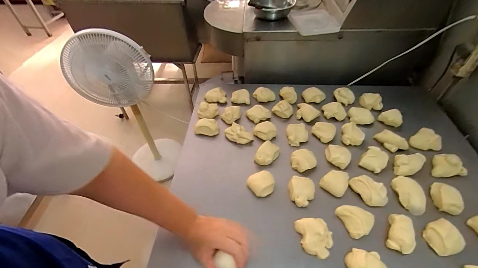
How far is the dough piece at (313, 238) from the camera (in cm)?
47.4
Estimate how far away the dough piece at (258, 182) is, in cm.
55.4
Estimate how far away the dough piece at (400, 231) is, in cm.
47.1
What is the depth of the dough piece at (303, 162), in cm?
60.4
